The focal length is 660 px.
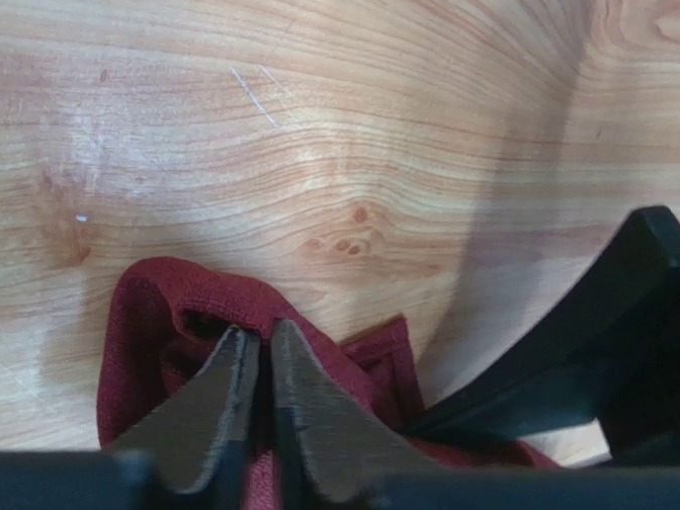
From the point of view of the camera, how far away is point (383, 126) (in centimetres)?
20.0

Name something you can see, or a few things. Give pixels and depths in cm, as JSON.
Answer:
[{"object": "maroon fabric", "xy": [143, 331], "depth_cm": 16.2}]

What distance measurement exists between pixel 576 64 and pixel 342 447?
0.698ft

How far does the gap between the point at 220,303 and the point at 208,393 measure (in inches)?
2.57

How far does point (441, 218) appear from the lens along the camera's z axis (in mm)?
231

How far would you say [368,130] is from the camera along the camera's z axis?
197 mm

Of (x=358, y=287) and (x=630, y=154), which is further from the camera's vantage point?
(x=630, y=154)

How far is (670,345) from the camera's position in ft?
0.661

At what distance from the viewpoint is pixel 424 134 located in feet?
0.698

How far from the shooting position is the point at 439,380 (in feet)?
0.855

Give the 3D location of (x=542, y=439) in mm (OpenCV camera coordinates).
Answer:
(94, 87, 321)

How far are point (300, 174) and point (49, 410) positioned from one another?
0.302ft

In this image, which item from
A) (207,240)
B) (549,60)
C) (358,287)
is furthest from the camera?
(549,60)

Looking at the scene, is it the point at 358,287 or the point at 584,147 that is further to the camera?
the point at 584,147

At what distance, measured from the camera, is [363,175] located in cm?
20.2

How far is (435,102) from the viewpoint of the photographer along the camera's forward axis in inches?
8.33

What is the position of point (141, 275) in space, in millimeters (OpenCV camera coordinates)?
(-50, 5, 160)

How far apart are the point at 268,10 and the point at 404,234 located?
0.288ft
